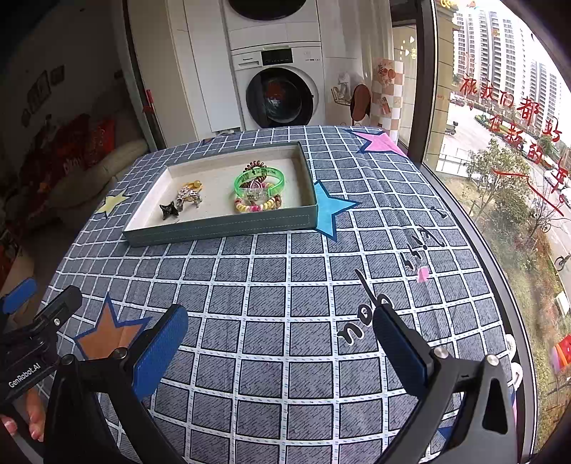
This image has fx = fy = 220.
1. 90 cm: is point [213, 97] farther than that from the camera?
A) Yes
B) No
A
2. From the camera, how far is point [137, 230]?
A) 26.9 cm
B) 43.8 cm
A
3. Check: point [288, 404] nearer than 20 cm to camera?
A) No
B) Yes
B
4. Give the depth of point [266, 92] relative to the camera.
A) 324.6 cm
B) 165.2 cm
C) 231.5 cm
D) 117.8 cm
D
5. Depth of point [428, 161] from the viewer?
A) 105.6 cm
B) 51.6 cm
A
